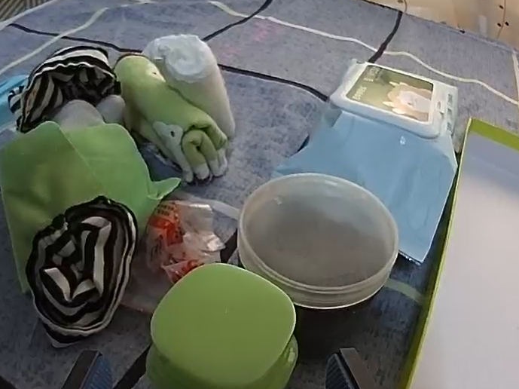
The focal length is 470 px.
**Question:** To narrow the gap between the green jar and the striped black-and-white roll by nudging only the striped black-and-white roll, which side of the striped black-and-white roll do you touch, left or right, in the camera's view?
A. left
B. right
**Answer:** A

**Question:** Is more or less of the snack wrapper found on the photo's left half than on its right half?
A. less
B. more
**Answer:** B

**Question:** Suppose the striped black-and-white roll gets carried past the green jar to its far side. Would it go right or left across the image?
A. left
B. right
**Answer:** B

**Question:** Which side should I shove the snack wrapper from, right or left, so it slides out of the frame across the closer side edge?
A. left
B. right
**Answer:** B

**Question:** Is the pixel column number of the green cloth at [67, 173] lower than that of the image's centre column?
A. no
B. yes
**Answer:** B

